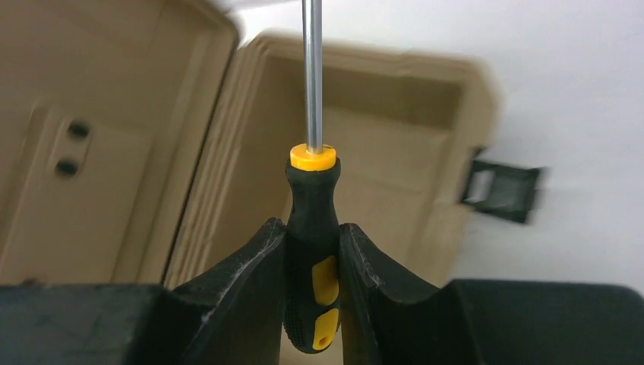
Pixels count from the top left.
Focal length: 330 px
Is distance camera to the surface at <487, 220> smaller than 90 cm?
yep

